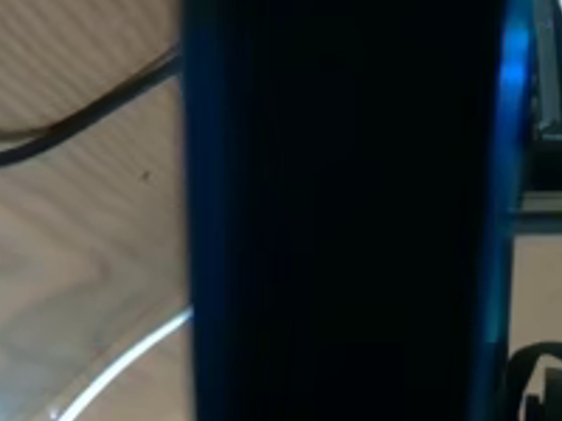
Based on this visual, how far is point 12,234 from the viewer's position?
30.9cm

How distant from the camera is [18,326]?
39.1cm

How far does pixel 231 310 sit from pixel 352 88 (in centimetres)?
1.4

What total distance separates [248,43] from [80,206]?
29.7 centimetres

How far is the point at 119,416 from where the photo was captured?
746mm

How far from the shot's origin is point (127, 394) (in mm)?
698

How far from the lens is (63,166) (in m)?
0.30

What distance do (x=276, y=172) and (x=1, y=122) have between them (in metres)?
0.21

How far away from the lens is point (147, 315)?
21.03 inches

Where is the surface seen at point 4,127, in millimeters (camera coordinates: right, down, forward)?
(-74, -22, 250)

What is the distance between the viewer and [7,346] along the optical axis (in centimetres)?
40.0

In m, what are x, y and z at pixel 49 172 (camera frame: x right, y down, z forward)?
(-0.072, -0.012, 0.290)

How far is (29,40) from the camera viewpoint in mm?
225

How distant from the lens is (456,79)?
4.4 cm

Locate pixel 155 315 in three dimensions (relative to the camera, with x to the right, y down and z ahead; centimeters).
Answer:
(-7.5, 6.3, 55.2)

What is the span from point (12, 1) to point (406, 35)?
0.18 m
